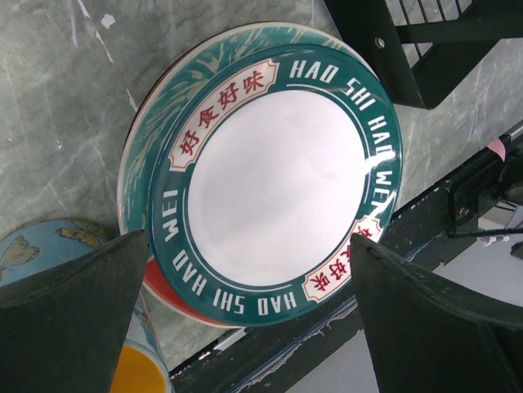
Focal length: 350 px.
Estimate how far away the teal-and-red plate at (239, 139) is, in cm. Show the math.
Real size: about 19.4 cm
Opposite edges: (188, 304), (360, 62)
Apparent size = sqrt((360 - 188)^2 + (304 - 62)^2) = 297 px
Depth = focal length * real size / apparent size = 350 * 19.4 / 297 = 22.9 cm
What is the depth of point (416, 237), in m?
0.407
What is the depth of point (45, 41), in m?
0.185
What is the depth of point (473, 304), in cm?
7.6
